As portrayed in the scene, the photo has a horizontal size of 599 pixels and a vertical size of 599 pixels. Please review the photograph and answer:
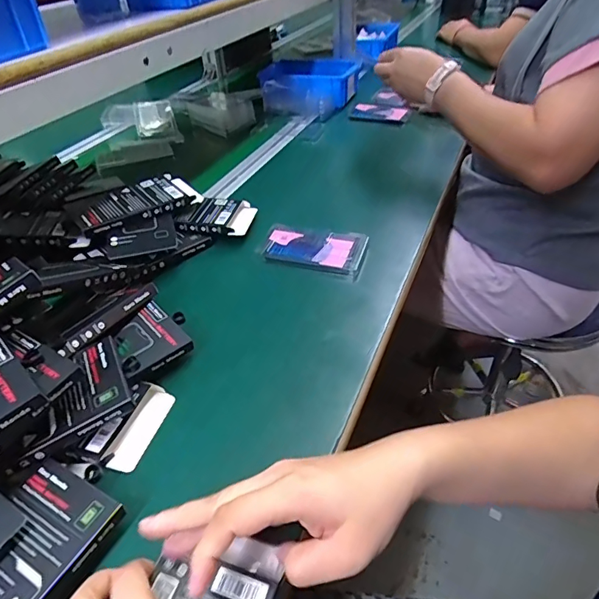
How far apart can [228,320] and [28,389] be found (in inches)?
8.23

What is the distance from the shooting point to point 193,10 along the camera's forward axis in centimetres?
58.3

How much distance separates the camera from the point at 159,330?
432mm

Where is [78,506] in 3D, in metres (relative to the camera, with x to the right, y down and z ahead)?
(-0.149, 0.140, 0.307)

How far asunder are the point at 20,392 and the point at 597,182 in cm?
66.2

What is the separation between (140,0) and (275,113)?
0.383 meters

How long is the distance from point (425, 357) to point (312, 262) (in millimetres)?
702

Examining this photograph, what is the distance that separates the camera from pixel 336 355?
44.2cm

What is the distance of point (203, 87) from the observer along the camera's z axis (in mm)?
1180

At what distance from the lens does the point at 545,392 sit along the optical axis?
1.199 m

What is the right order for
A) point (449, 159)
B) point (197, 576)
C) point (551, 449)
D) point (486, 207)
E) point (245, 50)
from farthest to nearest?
point (245, 50), point (449, 159), point (486, 207), point (551, 449), point (197, 576)

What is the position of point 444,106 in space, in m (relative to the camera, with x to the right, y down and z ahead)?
(0.222, -0.295, 0.697)

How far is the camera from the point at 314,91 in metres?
0.915

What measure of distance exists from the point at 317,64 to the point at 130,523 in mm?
975

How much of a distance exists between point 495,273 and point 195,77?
906mm

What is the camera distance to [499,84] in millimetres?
696

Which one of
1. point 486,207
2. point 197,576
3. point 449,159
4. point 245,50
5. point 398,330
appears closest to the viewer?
point 197,576

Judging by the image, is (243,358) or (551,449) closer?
(551,449)

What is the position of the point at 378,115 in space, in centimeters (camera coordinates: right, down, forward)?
(15.4, -36.0, 88.9)

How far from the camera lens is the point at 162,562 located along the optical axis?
289 mm

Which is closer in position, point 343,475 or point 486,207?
point 343,475

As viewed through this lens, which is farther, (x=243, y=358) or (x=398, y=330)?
(x=398, y=330)

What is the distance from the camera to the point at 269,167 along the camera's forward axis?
0.875 metres
